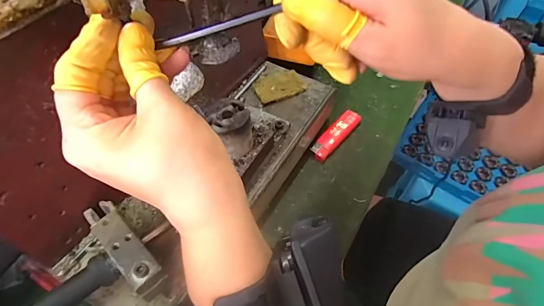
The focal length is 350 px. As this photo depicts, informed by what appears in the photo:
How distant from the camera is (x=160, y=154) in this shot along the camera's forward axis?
0.181 m

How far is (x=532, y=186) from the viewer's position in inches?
10.10

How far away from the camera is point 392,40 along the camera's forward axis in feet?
0.589

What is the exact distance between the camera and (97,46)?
0.185m

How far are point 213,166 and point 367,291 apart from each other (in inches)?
19.50

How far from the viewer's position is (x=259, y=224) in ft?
1.145

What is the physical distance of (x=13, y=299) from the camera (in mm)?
313

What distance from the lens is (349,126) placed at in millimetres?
404

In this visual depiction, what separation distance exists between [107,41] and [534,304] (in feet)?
0.936

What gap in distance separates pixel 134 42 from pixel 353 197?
0.258 meters

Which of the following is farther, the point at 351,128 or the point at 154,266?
the point at 351,128

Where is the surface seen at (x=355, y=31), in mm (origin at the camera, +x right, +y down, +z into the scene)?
(44, -64, 179)

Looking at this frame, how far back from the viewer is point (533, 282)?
0.211m

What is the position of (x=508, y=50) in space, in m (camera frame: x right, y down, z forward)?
(0.159, -0.069, 0.223)

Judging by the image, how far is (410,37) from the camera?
18.1cm

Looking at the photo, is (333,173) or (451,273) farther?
(333,173)

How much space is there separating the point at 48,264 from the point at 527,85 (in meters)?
0.376

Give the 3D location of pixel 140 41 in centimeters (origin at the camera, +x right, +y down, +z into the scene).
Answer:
(-7.2, -6.2, 19.5)

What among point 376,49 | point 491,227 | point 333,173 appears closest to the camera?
point 376,49

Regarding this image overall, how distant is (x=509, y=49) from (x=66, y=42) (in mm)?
294

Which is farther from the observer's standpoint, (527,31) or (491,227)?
(527,31)

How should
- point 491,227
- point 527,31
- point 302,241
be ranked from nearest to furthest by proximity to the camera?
point 302,241 → point 491,227 → point 527,31
